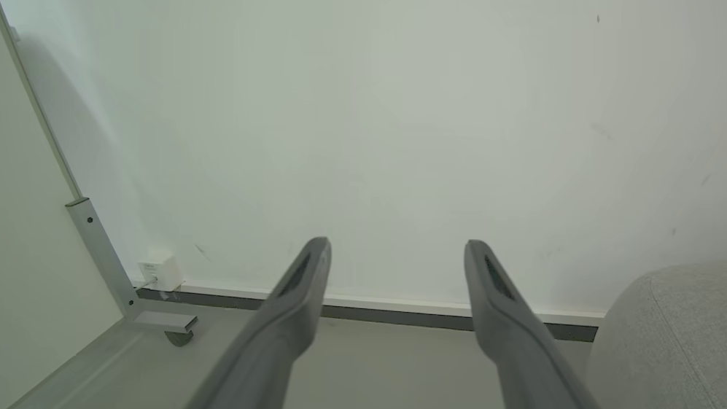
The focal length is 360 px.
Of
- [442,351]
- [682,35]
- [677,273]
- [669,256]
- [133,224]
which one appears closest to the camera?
[677,273]

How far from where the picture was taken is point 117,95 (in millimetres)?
845

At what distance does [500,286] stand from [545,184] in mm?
577

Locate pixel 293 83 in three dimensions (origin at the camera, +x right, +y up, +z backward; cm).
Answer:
(-12.8, 22.3, -68.6)

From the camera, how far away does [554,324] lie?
67.2cm

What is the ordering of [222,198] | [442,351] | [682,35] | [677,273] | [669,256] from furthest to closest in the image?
[222,198] > [442,351] > [669,256] > [682,35] > [677,273]

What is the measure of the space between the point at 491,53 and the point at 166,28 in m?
0.615

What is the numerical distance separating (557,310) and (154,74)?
965 millimetres

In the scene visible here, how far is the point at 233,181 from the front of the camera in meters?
0.829

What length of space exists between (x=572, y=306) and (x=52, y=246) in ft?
3.497

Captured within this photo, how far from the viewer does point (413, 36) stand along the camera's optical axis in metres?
0.580

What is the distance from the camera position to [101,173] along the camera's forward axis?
0.968m

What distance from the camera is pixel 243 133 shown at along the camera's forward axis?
30.30 inches

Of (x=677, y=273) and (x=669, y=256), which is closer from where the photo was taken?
(x=677, y=273)

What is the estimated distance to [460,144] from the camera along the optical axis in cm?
61.6

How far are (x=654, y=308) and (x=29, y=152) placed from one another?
105.3 cm

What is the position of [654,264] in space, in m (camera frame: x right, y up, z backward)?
(0.516, -0.105, -0.566)

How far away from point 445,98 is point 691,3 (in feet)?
1.171

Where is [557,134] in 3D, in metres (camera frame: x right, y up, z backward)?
(0.314, 0.115, -0.552)

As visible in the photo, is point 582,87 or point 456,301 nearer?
point 582,87

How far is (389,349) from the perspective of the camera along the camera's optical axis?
76.8 centimetres

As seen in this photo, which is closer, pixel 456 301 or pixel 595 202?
pixel 595 202

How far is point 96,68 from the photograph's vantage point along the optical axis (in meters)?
0.836
